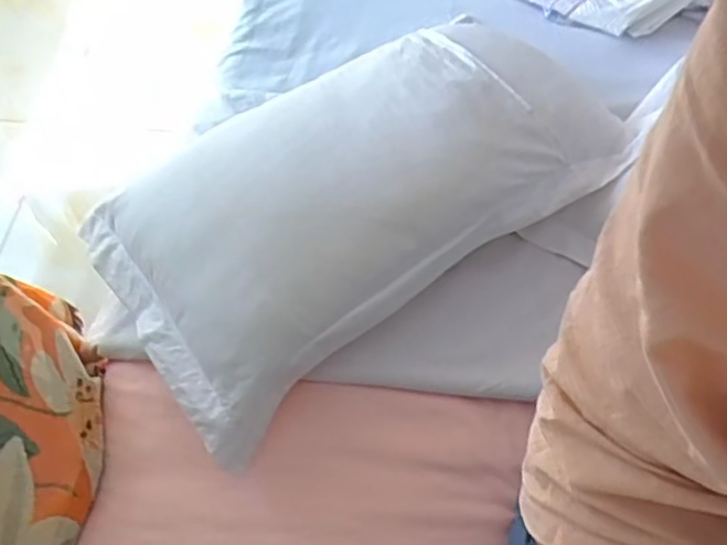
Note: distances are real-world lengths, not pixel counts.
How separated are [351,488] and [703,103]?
28.35 inches

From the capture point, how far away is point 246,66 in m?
1.180

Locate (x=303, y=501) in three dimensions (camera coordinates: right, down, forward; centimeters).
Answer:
(-6.9, 26.7, 82.1)

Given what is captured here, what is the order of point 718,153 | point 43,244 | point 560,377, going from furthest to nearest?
point 43,244
point 560,377
point 718,153

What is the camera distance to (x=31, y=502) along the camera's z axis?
2.587 ft

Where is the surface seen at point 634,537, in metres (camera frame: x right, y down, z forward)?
(0.117, 0.114, 0.297)

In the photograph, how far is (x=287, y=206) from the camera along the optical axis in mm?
805

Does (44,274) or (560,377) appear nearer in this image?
(560,377)

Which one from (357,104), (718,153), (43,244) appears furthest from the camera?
(43,244)

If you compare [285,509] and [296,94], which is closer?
[285,509]

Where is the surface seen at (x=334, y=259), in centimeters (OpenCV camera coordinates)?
(-3.3, -1.5, 82.1)

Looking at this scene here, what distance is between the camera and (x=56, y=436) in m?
0.825

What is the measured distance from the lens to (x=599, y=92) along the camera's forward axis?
1059mm

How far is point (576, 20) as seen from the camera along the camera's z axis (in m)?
1.201

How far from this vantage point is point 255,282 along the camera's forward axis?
0.798m

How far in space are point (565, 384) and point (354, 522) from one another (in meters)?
0.563

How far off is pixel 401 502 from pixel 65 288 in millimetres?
1296

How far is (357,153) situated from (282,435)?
351mm

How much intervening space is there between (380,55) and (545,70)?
0.771 feet

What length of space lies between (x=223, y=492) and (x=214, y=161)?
393 mm

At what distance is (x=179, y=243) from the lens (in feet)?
2.808

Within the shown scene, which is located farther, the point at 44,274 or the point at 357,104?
the point at 44,274

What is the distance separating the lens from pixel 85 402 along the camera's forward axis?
0.847 m
